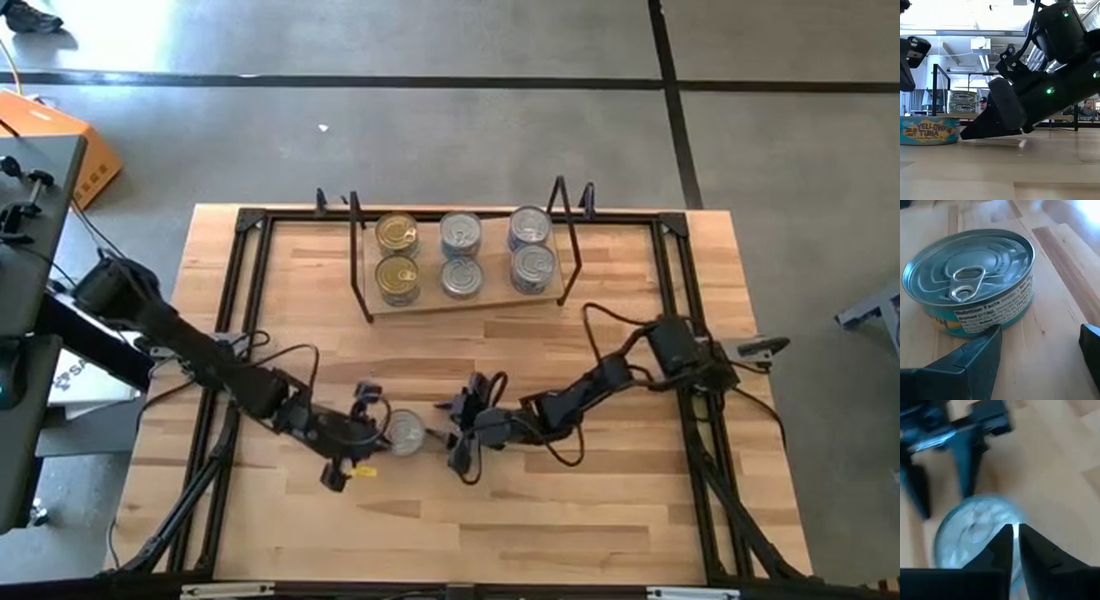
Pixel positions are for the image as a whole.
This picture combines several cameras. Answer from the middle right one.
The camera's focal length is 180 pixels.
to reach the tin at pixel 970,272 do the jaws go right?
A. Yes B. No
B
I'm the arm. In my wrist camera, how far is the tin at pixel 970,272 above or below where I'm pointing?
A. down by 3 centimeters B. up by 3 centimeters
B
